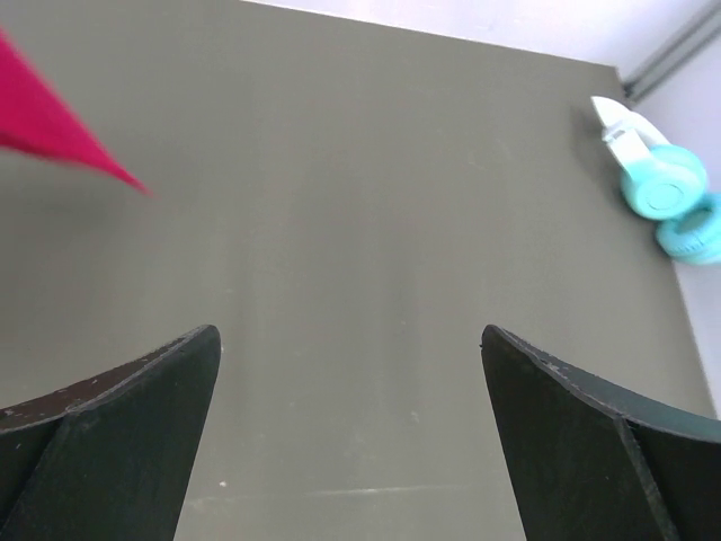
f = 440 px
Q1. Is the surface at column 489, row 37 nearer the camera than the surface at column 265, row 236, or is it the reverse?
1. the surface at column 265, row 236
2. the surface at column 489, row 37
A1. 1

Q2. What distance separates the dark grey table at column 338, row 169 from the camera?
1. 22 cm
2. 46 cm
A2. 2

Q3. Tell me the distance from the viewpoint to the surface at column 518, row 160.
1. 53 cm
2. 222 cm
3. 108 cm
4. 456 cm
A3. 1

